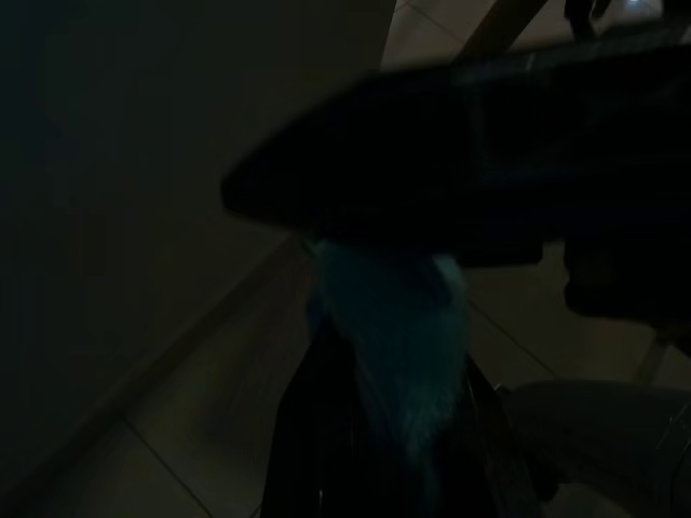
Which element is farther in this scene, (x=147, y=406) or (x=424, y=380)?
(x=147, y=406)

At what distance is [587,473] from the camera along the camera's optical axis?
331mm

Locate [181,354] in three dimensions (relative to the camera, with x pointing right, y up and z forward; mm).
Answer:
(-285, -166, 752)

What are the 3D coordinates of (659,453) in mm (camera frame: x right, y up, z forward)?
(208, -129, 283)

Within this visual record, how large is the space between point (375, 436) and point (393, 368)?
0.011m

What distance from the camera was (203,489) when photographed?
67.4 cm

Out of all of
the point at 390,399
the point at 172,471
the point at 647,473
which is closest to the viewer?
the point at 390,399

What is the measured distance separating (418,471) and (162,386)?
771 millimetres

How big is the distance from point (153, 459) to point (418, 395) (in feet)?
2.511

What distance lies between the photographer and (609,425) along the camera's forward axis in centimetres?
31.7

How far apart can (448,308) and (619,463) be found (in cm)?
32.6

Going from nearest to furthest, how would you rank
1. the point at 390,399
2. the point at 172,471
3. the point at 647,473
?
1. the point at 390,399
2. the point at 647,473
3. the point at 172,471

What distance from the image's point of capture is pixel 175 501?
2.187 ft

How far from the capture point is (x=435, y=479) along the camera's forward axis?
0.062m

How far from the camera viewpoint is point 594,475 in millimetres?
325

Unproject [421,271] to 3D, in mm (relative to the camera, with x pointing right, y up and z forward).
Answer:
(12, -2, 69)

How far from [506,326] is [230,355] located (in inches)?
20.11

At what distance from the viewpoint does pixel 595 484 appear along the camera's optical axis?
32.9cm

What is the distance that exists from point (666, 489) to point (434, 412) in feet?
1.022

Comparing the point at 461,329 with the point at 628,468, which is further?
the point at 628,468

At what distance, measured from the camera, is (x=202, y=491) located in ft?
2.209

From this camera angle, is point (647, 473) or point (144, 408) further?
point (144, 408)

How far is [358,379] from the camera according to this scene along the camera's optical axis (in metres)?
0.069
